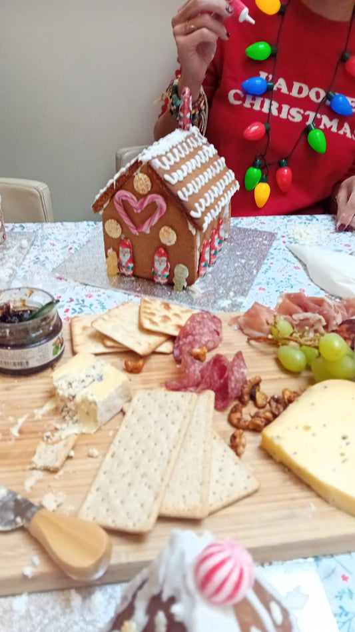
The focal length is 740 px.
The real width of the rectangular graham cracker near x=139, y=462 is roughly 4.7 centimetres.
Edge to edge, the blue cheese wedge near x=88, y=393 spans 5.8 centimetres.
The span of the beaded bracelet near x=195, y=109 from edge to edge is 6.7 centimetres.
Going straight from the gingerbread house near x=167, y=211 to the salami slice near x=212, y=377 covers 21.1 centimetres.
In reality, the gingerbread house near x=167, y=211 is 15.8 centimetres wide.
